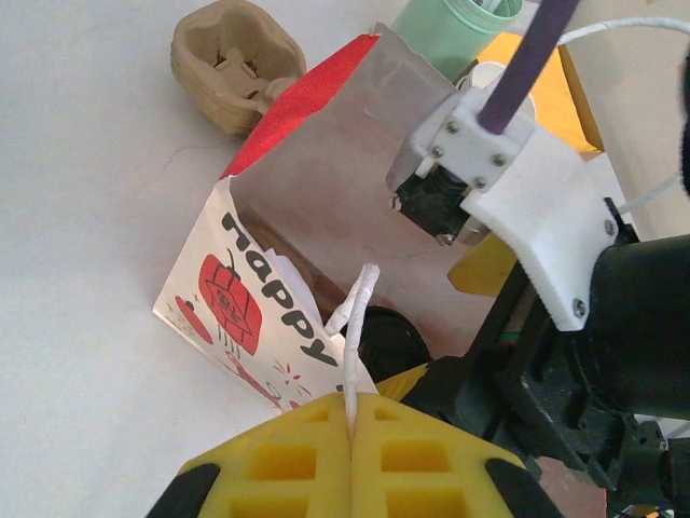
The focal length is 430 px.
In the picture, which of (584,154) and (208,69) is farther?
(584,154)

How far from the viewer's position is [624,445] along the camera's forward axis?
144 mm

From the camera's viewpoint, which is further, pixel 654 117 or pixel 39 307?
pixel 654 117

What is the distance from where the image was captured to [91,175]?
1.204 ft

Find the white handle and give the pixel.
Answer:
[354,314]

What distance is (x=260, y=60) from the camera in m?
0.416

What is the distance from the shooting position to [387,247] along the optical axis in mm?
297

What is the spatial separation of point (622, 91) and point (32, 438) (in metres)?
0.962

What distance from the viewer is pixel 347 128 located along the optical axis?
8.94 inches

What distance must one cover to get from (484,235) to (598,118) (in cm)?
84.1

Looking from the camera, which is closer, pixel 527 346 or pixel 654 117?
pixel 527 346

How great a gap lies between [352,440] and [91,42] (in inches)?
18.66

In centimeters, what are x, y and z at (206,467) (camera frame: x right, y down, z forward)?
(-2.1, 3.1, 6.2)

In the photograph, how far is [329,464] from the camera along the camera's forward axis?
64 millimetres

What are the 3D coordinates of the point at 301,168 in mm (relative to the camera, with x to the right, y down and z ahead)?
(-28, -57, 269)

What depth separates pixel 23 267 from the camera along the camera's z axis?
0.327 meters

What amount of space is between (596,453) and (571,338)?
0.039m

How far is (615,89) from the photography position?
77.1 cm
